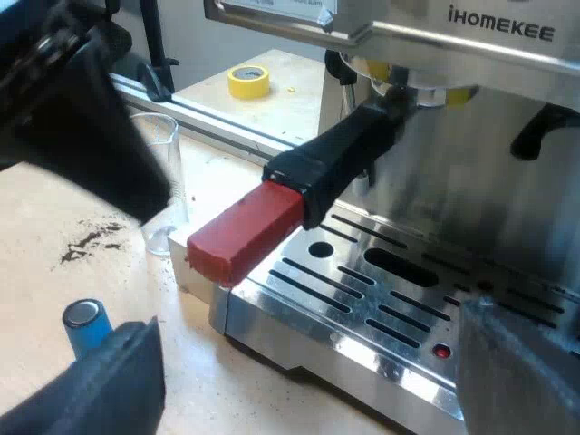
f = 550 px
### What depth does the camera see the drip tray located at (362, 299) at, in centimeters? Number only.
36.3

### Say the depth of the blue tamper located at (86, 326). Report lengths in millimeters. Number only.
333

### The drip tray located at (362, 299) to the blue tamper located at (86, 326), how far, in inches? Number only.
6.8

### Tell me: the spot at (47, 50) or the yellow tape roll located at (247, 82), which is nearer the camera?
spot at (47, 50)

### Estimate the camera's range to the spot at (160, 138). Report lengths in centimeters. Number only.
46.5

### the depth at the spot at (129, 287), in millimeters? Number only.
452

